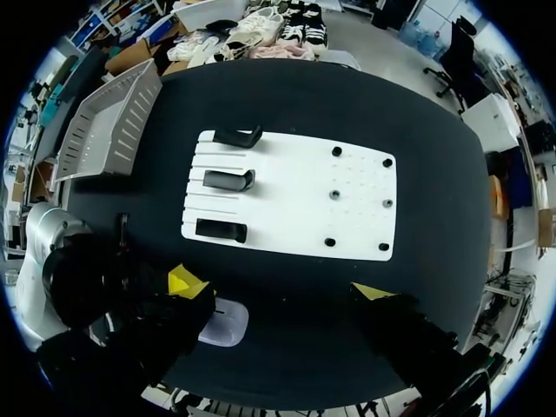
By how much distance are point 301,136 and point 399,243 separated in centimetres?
21.2

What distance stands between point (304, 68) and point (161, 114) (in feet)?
0.92

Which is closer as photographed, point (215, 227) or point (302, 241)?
point (215, 227)

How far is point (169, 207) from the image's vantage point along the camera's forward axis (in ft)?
0.79

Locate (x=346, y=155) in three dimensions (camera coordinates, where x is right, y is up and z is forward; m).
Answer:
(0.089, 0.088, 0.232)

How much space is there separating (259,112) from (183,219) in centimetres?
19.4

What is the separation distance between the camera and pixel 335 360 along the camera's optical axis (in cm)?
22.7

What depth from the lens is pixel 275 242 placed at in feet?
0.75

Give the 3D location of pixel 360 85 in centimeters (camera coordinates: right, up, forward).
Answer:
(14.3, 24.3, 24.8)

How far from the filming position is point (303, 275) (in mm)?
234

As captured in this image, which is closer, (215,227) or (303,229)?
(215,227)

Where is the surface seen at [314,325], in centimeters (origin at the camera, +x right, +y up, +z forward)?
(4.8, -15.5, 23.0)

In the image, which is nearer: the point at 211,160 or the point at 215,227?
the point at 215,227

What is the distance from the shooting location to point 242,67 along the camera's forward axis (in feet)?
0.83

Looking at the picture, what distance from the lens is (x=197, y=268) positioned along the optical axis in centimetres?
23.5

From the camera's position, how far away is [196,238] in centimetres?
23.1

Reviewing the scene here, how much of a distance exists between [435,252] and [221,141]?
38.2 centimetres

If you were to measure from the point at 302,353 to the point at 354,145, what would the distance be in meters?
0.32

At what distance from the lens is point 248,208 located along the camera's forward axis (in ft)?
0.76

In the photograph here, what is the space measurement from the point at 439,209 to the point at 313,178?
23.9cm

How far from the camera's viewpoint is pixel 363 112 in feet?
0.80
